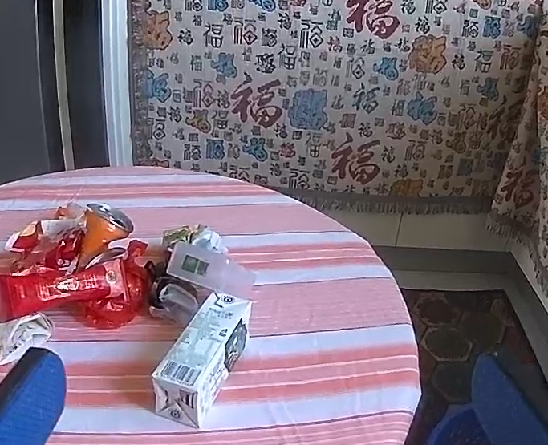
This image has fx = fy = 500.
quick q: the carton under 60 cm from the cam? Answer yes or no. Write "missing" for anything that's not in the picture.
yes
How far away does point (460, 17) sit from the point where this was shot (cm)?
around 102.7 cm
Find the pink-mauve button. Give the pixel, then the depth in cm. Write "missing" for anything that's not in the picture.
missing
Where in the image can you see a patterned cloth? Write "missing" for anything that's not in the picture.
(341, 83)
